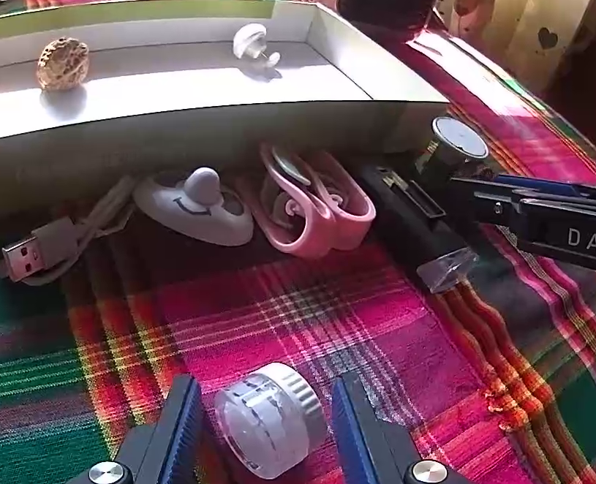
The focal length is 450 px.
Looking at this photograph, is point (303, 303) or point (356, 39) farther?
point (356, 39)

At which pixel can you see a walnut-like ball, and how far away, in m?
(62, 64), 0.201 m

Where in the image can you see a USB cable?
[40,256]

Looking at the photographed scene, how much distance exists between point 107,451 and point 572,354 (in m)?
0.197

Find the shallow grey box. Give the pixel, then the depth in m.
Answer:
[186, 134], 0.169 m

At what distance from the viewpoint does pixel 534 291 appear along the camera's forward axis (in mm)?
200

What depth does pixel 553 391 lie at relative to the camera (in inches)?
6.33

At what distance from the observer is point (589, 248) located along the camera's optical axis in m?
0.129

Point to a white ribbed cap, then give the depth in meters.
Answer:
(299, 394), 0.107 meters

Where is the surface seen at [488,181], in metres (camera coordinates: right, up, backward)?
(0.098, 0.032, -0.218)

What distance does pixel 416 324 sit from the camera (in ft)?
0.548

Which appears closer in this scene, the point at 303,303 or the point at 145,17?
the point at 303,303

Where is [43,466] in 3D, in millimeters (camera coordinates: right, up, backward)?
(-69, -60, -97)

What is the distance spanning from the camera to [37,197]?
0.153m

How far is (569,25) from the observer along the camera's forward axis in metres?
0.776

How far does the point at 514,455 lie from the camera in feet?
0.447

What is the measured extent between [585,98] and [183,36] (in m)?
0.996

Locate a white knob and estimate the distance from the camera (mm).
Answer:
(252, 41), 268 mm

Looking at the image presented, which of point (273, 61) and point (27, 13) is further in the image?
point (273, 61)

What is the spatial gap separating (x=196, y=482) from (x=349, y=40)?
0.938ft

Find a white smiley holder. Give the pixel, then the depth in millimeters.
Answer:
(192,209), 149 millimeters

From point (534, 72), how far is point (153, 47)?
0.917m

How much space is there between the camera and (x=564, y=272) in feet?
0.728
